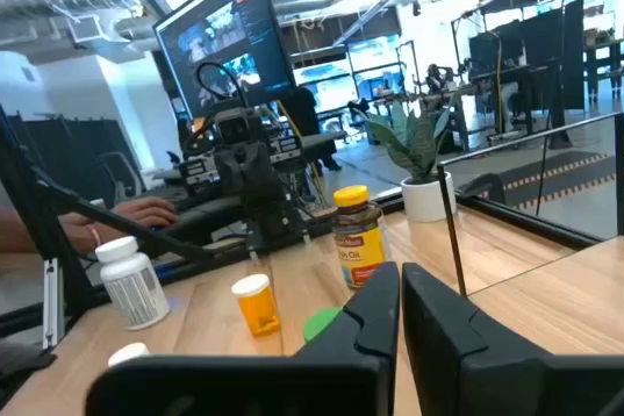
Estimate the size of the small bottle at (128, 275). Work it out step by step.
Actual span ~ 13.7 cm
Endpoints: (112, 240), (151, 325)
Apparent span = sqrt((151 - 112)**2 + (325 - 240)**2) = 94 px
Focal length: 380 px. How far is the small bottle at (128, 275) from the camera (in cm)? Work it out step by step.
Distance from the camera = focal length * actual span / apparent span = 380 * 13.7 / 94 = 55.4 cm
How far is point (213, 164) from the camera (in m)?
0.570
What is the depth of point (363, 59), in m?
4.304
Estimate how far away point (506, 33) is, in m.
3.397
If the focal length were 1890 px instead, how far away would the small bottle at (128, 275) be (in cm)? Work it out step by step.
Distance from the camera = focal length * actual span / apparent span = 1890 * 13.7 / 94 = 275.5 cm
